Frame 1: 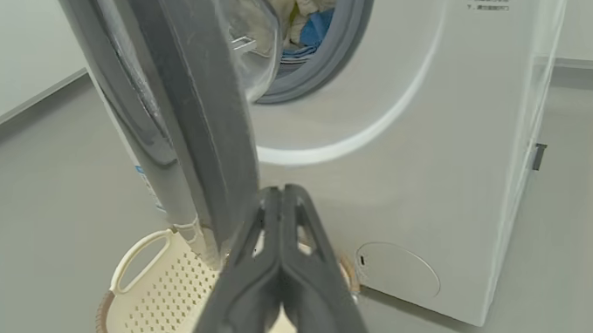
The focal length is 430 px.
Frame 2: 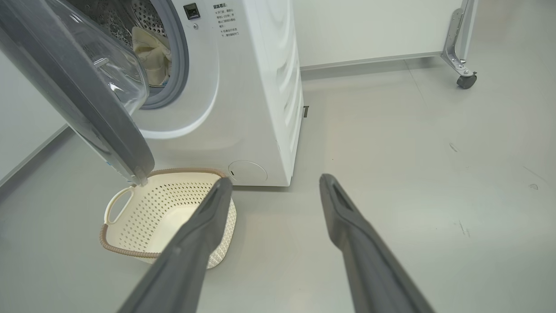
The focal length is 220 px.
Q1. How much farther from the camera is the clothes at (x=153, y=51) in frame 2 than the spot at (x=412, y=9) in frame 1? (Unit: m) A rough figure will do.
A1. 0.19

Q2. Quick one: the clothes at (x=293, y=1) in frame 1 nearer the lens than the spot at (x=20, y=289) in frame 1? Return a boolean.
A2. True

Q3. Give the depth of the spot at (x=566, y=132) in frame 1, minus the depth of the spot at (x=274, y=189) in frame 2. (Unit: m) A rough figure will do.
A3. 0.20

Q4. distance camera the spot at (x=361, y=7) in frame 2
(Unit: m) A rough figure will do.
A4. 0.83

